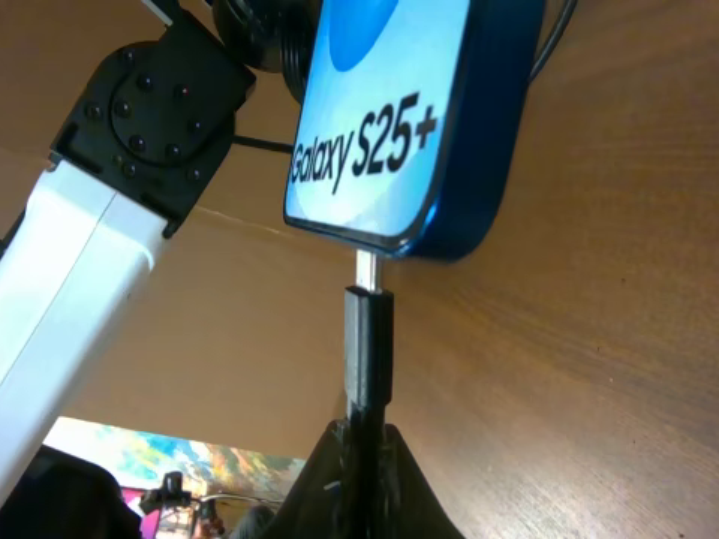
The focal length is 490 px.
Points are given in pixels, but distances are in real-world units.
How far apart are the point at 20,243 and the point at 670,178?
40.8cm

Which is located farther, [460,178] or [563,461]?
[563,461]

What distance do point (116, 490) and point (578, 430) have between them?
0.33 metres

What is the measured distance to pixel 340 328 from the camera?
0.90 m

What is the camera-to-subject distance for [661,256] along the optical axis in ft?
1.13

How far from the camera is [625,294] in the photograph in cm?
36.4

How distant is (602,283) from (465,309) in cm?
20.4

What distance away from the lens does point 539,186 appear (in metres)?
0.50

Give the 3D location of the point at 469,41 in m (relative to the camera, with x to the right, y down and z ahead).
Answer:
(0.010, -0.022, 0.045)

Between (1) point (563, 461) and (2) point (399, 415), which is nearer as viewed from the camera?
(1) point (563, 461)

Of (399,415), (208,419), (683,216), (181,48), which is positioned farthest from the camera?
(208,419)

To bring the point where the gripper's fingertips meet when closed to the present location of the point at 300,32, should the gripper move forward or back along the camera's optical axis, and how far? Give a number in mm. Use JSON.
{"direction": "forward", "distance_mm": 93}

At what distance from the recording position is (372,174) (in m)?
0.06

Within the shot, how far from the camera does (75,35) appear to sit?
681 mm

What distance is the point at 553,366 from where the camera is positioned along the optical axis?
0.42m

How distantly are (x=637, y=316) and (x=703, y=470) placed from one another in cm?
11.0

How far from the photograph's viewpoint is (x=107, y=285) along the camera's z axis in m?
0.22

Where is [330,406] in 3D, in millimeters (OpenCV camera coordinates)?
(-54, 257, 916)

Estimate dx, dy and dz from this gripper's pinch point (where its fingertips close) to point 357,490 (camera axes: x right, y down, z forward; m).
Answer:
(-0.002, 0.001, -0.018)

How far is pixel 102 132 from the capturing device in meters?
0.20

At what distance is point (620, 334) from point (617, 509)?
0.12m

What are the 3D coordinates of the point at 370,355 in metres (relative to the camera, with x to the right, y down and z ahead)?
(0.002, 0.016, 0.090)

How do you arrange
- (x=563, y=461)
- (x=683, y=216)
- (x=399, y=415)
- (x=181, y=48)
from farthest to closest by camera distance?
(x=399, y=415)
(x=563, y=461)
(x=683, y=216)
(x=181, y=48)

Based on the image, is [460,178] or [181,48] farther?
[181,48]

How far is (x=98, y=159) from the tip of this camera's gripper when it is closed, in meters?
0.17

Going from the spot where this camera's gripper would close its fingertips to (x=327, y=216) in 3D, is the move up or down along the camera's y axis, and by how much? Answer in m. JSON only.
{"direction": "up", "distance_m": 0.043}

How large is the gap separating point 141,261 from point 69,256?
3.0cm
